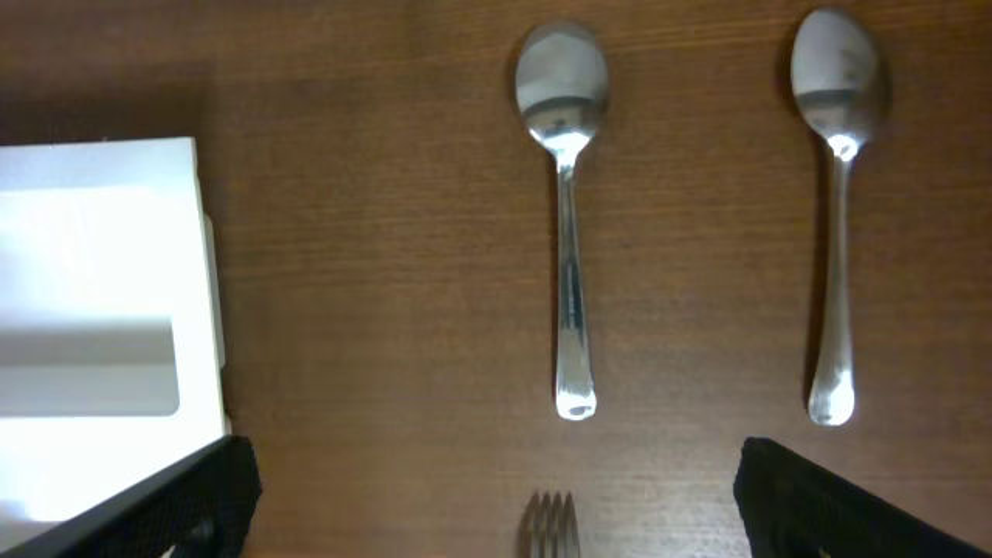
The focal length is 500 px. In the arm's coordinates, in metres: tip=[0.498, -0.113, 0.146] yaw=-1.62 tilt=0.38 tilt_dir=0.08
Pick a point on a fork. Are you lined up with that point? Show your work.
Fork: at (552, 526)
Going straight down, the gripper lands at: (508, 331)
Error right in the image ≈ 0.024 m
Error up in the image ≈ -0.099 m
Image right, in the arm's axes = (cos(yaw), sin(yaw)) = (cos(-1.62), sin(-1.62)) = (-0.049, -0.999)
Image up, in the arm's axes = (-sin(yaw), cos(yaw)) = (0.999, -0.049)
Move = error right · image right + error up · image up = 0.024 · (-0.049, -0.999) + (-0.099) · (0.999, -0.049) = (-0.100, -0.019) m
Target = tip + move = (0.498, -0.113) + (-0.100, -0.019) = (0.398, -0.132) m
Distance to move = √((-0.100)² + (-0.019)²) = 0.102 m
Lined up (within 0.02 m)? 0.102 ≥ 0.02, so no
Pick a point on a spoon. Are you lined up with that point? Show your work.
Spoon: at (563, 79)
Going straight down, the gripper lands at: (508, 331)
Error right in the image ≈ 0.024 m
Error up in the image ≈ 0.117 m
Image right, in the arm's axes = (cos(yaw), sin(yaw)) = (cos(-1.62), sin(-1.62)) = (-0.049, -0.999)
Image up, in the arm's axes = (-sin(yaw), cos(yaw)) = (0.999, -0.049)
Move = error right · image right + error up · image up = 0.024 · (-0.049, -0.999) + 0.117 · (0.999, -0.049) = (0.116, -0.030) m
Target = tip + move = (0.498, -0.113) + (0.116, -0.030) = (0.614, -0.143) m
Distance to move = √(0.116² + (-0.030)²) = 0.120 m
Lined up (within 0.02 m)? 0.120 ≥ 0.02, so no
